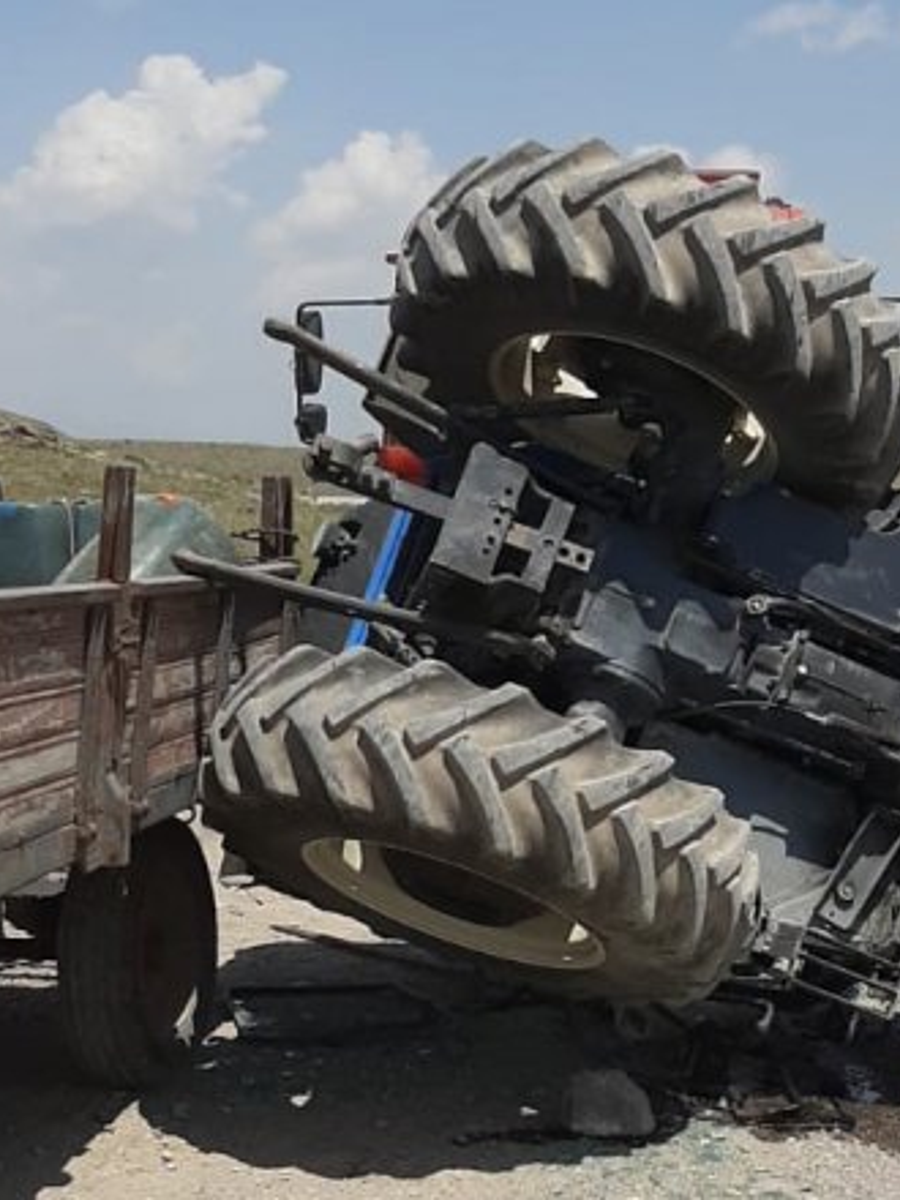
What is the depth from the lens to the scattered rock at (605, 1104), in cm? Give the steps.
Edges: (566, 1106), (652, 1106)
Physical span across the line of sight ≈ 24.3 cm
Span in the image = 652 - 566 = 86 px
Focal length ≈ 2010 px
Depth = focal length * physical span / span in the image = 2010 * 24.3 / 86 = 567.9 cm
